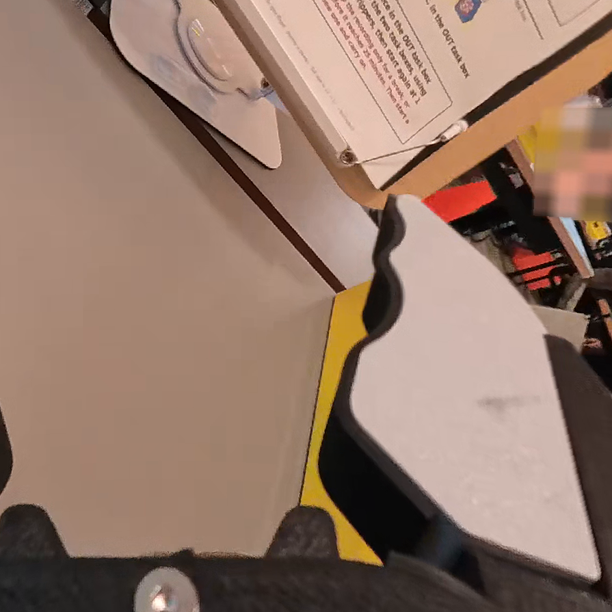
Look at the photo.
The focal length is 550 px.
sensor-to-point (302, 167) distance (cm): 59.7
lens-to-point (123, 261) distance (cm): 31.7
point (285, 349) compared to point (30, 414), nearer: point (30, 414)
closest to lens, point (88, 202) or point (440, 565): point (440, 565)
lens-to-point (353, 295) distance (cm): 54.0
